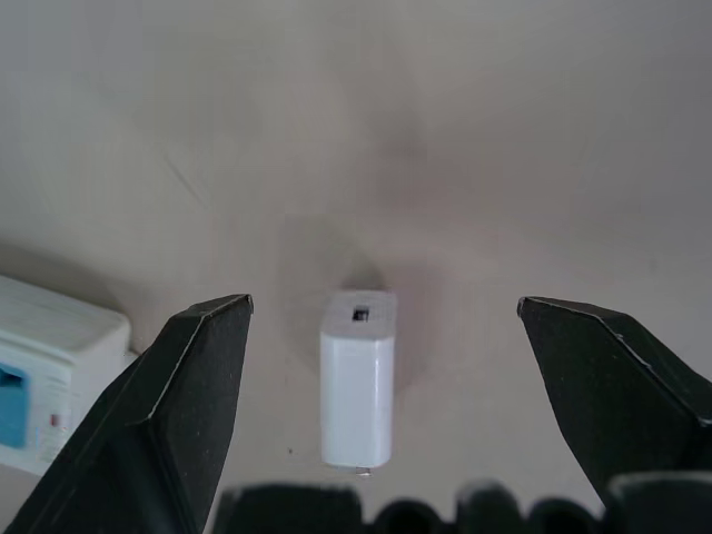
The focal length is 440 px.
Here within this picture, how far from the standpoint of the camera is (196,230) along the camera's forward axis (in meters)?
0.171

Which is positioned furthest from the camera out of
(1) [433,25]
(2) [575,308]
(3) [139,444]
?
(1) [433,25]

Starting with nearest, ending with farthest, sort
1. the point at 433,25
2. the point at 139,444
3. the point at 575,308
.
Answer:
the point at 139,444, the point at 575,308, the point at 433,25

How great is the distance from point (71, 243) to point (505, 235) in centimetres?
17.2

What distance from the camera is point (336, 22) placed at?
0.466 feet

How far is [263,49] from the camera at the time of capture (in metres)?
0.147

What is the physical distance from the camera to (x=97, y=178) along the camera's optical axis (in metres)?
0.169

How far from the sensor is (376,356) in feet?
0.439

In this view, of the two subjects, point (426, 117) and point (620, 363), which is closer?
point (620, 363)

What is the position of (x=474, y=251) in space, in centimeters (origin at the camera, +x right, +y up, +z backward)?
(4.5, 0.5, -15.7)

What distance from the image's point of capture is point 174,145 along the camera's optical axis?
161 millimetres

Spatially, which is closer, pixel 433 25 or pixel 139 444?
pixel 139 444

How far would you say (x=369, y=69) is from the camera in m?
0.145

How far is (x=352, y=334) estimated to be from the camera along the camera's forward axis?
5.29 inches

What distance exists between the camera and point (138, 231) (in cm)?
17.4

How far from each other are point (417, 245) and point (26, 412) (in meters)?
0.167

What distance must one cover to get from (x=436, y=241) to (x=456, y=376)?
51 millimetres

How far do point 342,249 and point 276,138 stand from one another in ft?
0.153

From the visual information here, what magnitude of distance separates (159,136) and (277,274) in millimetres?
67

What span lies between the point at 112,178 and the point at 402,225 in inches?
4.43

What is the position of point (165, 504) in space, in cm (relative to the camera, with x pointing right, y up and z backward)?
(-2.6, -3.4, -6.1)

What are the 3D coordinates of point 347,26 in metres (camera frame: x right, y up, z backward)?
(-0.001, 0.078, -0.142)

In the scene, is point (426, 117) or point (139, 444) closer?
point (139, 444)
